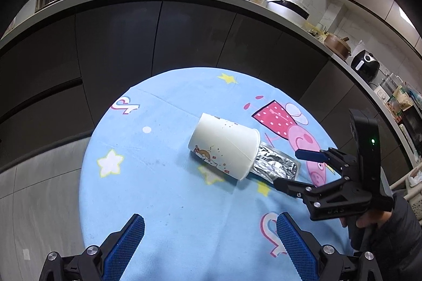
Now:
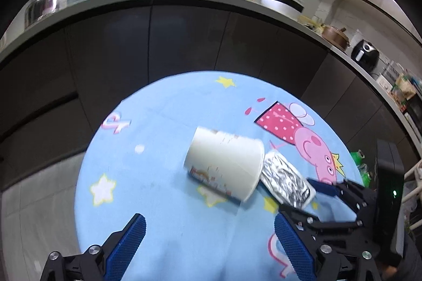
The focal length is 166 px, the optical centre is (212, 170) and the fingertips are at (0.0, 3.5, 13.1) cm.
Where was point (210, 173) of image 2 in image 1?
[212, 152]
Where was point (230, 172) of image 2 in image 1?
[230, 153]
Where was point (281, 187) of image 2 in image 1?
[274, 171]
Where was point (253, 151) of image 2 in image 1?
[251, 136]
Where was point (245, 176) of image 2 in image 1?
[242, 158]
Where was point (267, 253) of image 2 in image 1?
[259, 232]
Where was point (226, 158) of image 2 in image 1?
[227, 140]
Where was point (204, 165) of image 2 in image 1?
[207, 145]
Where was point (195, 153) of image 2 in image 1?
[199, 133]
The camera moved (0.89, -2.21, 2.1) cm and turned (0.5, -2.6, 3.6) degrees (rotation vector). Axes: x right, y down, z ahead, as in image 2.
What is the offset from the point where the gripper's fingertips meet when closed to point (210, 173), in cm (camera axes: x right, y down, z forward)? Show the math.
In image 1: (212, 152)
Lens distortion: small
With the camera's turn undone = (212, 152) rotated by (-0.5, 2.6, -3.6) degrees = (218, 153)
Parallax in y = 153 - 173 = -20 px
Pixels from centre = 153 - 170 = -17 px
Depth = (focal length × move down - pixels from centre × move ahead) / parallax = (166 × (-2.21) - (-17) × 2.1) / (-20) = (-366.86 - (-35.7)) / (-20) = -331.16 / (-20) = 16.6 cm
Right of the camera = (x - centre x) × depth / focal length = (210 - 212) × 16.6 / 166 = -0.2 cm
Down from the camera = (y - centre y) × depth / focal length = (173 - 170) × 16.6 / 166 = 0.3 cm
From the fingertips = (right, down, depth) - fingertips = (-0.2, 0.3, 16.6) - (0.0, 3.5, 13.1) = (-0.2, -3.2, 3.5) cm
Between the fingers? no
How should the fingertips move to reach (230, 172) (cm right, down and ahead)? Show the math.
In image 1: (230, 153)
Lens distortion: small
With the camera's turn undone = (230, 153) rotated by (-0.5, 2.6, -3.6) degrees = (237, 153)
Parallax in y = 153 - 172 = -19 px
Pixels from centre = 153 - 170 = -17 px
Depth = (focal length × move down - pixels from centre × move ahead) / parallax = (166 × (-2.21) - (-17) × 2.1) / (-19) = (-366.86 - (-35.7)) / (-19) = -331.16 / (-19) = 17.4 cm
Right of the camera ≈ 2.0 cm
Down from the camera ≈ 0.1 cm
From the fingertips = (right, down, depth) - fingertips = (2.0, 0.1, 17.4) - (0.0, 3.5, 13.1) = (2.0, -3.4, 4.3) cm
Between the fingers? no
